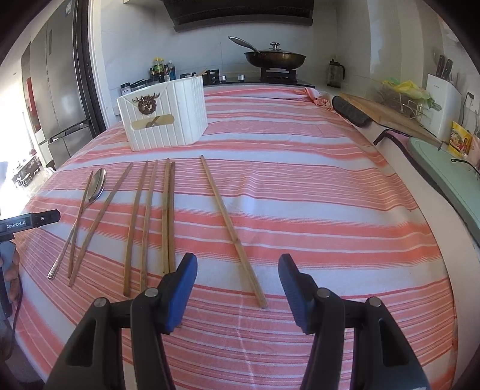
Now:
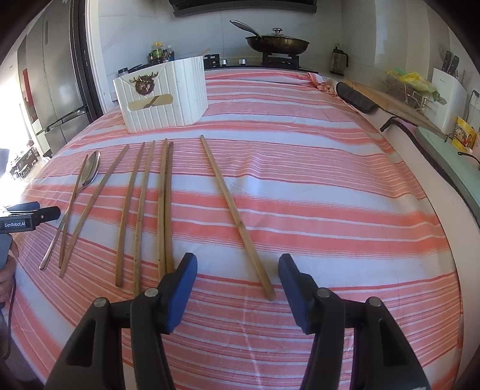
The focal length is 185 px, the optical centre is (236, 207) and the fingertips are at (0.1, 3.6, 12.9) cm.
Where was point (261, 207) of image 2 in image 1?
[255, 225]
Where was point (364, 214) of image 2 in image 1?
[353, 228]
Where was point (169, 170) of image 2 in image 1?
[172, 189]
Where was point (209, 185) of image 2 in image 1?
[208, 204]
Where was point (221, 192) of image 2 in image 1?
[219, 211]
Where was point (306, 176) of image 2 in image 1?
[299, 194]
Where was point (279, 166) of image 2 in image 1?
[274, 185]
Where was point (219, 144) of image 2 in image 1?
[218, 164]
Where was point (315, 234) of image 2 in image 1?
[305, 249]
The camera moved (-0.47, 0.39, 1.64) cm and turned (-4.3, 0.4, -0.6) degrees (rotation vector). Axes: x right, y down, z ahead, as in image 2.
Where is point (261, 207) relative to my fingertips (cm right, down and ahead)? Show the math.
Match in image 1: (255, 225)
Lens distortion: small
With the camera's turn undone = (255, 225) rotated by (4.3, -0.4, 0.6) degrees = (253, 211)
Disparity in x = 253 − 261 = -8 px, too small to triangulate
Depth ≈ 16.3 cm
Right of the camera = (x − centre x) × depth / focal length = (261 − 236) × 16.3 / 185 = 2.2 cm
Down from the camera = (y − centre y) × depth / focal length = (207 − 207) × 16.3 / 185 = 0.0 cm
Offset = (right, down, depth) − fingertips = (2.2, 0.0, 16.3) − (0.1, 3.6, 12.9) = (2.1, -3.6, 3.4) cm
Would closing now pinch that exact spot? no
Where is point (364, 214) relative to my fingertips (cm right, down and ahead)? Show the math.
Match in image 1: (353, 228)
Lens distortion: too large to triangulate
Depth ≈ 14.9 cm
Right of the camera ≈ 12.5 cm
Down from the camera ≈ 0.7 cm
Offset = (right, down, depth) − fingertips = (12.5, 0.7, 14.9) − (0.1, 3.6, 12.9) = (12.4, -2.9, 2.0) cm
Would closing now pinch that exact spot? no
